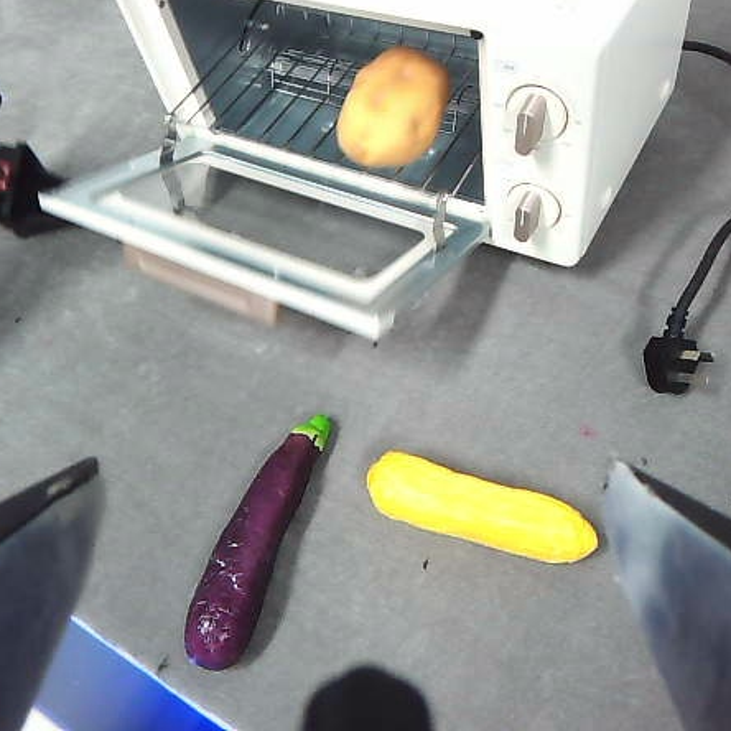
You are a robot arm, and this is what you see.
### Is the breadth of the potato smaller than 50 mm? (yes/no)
No

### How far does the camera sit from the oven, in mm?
379 mm.

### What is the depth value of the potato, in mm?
Roughly 475 mm.

